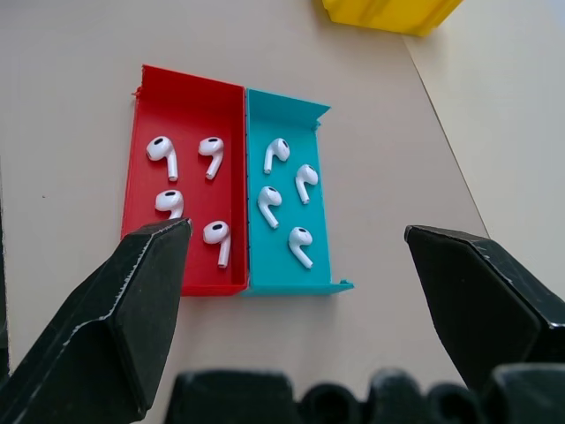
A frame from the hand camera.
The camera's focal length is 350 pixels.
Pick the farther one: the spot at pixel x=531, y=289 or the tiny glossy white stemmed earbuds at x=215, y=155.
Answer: The tiny glossy white stemmed earbuds at x=215, y=155
